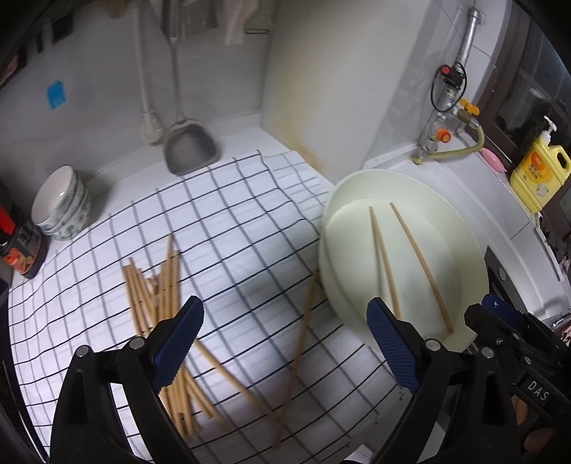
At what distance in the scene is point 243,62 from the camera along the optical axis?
0.326 meters

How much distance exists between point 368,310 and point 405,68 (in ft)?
0.978

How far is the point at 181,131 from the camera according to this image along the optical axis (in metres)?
0.306

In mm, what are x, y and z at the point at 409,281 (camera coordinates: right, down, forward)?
(181, 63, 279)

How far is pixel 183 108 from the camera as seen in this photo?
1.098ft

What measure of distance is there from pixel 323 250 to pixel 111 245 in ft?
1.021

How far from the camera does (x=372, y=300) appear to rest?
0.348 feet

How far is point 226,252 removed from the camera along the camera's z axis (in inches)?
11.52

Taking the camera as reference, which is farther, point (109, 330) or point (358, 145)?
point (358, 145)

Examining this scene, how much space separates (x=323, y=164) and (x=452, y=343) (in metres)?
0.371

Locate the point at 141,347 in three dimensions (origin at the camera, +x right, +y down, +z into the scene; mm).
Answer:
(-55, 41, 63)

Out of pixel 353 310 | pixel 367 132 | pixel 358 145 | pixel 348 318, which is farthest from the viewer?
pixel 358 145

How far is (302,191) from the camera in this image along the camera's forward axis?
375 millimetres

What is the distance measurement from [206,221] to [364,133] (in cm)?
27.7

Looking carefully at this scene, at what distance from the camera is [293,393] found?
0.673 ft

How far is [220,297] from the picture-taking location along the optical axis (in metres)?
0.259

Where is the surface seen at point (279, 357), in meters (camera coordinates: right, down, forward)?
(-0.007, 0.138, 0.229)

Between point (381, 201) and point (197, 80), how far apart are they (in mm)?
406

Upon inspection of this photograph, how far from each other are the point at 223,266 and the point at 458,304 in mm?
373

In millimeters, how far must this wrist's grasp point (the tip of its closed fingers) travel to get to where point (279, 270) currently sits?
160

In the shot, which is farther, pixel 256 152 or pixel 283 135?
pixel 283 135

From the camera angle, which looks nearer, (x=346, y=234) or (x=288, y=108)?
(x=346, y=234)

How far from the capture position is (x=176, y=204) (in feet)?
1.030

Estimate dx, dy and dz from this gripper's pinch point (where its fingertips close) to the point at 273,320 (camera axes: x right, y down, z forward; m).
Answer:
(-0.014, 0.065, 0.122)

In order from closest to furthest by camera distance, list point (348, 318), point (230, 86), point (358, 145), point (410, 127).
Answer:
1. point (348, 318)
2. point (358, 145)
3. point (230, 86)
4. point (410, 127)

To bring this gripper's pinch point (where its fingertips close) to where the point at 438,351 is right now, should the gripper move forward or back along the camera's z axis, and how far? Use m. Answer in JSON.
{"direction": "back", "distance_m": 0.070}

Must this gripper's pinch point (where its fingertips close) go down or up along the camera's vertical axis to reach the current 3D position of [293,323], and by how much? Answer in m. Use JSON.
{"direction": "down", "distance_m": 0.069}
